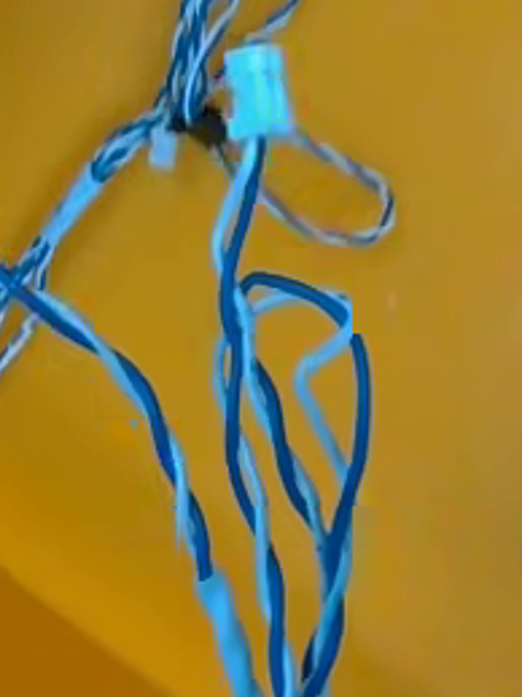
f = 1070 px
Estimate how far from the lens the point at x=310, y=232 is. In mm, please. Number only.
253
The point at x=418, y=663 — depth, in mm? Number only.
291
From this vantage point, how far off is the point at x=259, y=230, in mm? Number only.
253
